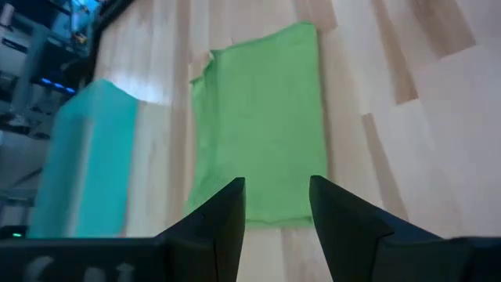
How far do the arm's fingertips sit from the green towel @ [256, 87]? Roughly 20.7 cm
